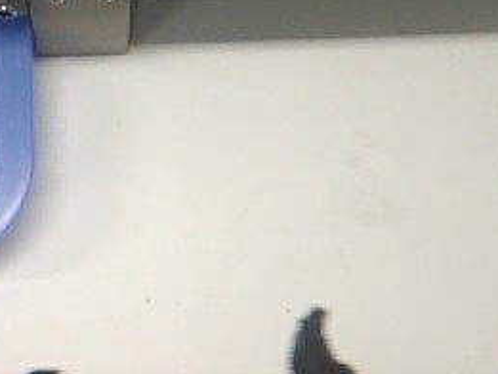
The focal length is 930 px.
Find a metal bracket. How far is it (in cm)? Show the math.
Pixel: (79, 6)
Opposite edges: (29, 12), (130, 12)
Apparent size = 130 − 29 = 101 px
Physical size ≈ 3.3 cm
Depth = focal length × physical size ÷ apparent size = 930 × 3.3 ÷ 101 = 30.4 cm
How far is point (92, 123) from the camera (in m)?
0.351
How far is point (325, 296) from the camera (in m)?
0.353
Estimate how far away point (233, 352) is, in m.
0.344
